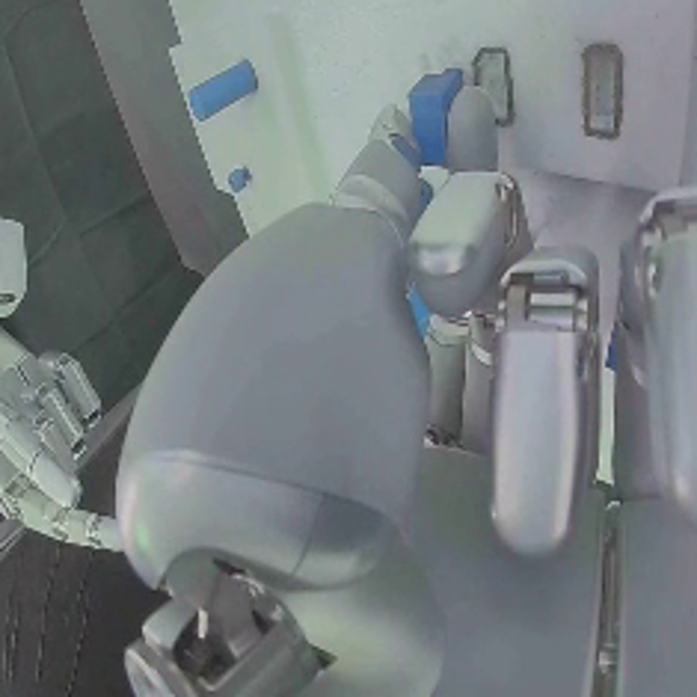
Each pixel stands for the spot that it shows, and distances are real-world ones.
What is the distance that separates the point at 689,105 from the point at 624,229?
0.044 meters

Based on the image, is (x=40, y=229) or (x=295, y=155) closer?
(x=295, y=155)

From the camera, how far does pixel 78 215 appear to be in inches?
35.36

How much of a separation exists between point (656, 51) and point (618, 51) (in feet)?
0.036

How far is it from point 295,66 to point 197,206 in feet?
1.027

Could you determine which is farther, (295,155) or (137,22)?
(137,22)

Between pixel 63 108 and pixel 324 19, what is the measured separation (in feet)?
3.122

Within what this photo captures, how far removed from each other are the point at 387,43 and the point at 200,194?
13.34 inches

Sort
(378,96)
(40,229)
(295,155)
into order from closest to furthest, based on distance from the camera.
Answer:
(378,96), (295,155), (40,229)

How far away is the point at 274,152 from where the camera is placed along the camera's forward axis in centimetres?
22.5

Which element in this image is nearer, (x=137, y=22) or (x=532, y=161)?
(x=532, y=161)

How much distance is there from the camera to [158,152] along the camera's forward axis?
18.03 inches

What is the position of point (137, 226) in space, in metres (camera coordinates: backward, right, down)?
(-1.070, -0.622, -0.252)

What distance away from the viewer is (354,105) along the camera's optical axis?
170 millimetres

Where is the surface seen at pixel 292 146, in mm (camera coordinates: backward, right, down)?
(-209, -33, -88)

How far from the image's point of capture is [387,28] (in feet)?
0.426

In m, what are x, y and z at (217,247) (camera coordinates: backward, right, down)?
(-0.480, -0.164, -0.094)

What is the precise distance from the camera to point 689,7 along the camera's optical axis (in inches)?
2.31

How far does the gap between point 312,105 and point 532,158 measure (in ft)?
0.399

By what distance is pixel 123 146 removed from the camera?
0.922 m

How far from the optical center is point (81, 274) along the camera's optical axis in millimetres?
975

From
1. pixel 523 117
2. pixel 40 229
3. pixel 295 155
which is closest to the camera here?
pixel 523 117

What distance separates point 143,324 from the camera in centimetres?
123.3
